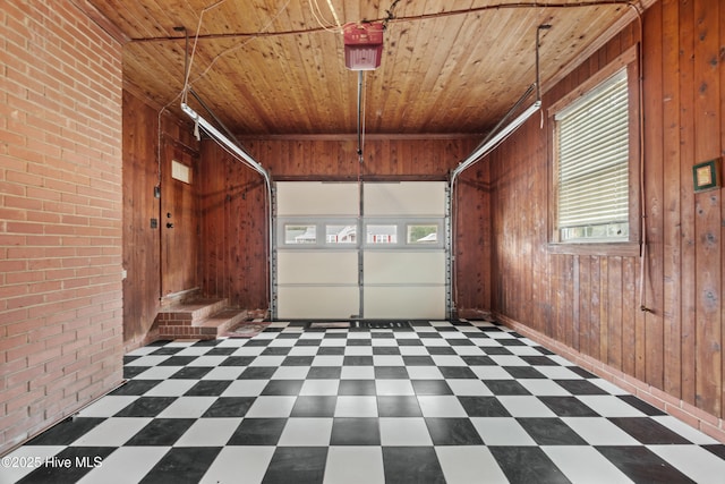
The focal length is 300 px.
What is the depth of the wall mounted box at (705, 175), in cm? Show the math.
Opposite edges: (720, 157), (694, 192)
Physical size ≈ 27.2 cm
Size in the image = sqrt((720 - 694)^2 + (192 - 157)^2) = 44 px
Depth = focal length * physical size / size in the image = 300 * 27.2 / 44 = 185.5 cm
